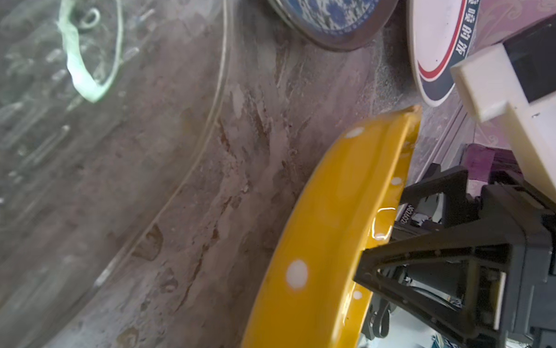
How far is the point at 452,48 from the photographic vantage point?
305mm

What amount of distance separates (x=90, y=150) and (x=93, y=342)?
0.195ft

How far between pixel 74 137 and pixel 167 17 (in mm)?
44

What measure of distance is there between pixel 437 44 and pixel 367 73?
124mm

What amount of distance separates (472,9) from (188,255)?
13.60 inches

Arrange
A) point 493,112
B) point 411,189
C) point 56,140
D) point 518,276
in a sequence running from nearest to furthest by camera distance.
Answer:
point 56,140 → point 518,276 → point 493,112 → point 411,189

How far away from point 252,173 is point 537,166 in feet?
0.481

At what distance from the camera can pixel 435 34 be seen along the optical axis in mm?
277

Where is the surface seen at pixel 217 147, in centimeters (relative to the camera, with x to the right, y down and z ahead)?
(-2.4, -1.0, 12.6)

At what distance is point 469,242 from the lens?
0.450ft

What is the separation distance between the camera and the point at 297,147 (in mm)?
165

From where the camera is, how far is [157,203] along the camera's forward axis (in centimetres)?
11.1

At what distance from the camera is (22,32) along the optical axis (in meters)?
0.076

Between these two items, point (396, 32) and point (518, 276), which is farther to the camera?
point (396, 32)

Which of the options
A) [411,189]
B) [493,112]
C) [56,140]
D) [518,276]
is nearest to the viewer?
[56,140]

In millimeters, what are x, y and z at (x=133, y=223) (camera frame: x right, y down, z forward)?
(-48, 16, 106)

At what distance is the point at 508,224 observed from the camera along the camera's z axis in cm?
13.7

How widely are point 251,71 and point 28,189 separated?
8.4 centimetres

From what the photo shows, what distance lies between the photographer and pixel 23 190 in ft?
0.269

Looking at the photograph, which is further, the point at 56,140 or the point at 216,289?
the point at 216,289

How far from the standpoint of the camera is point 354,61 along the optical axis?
191 mm

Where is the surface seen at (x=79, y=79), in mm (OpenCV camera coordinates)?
(-52, -23, 87)
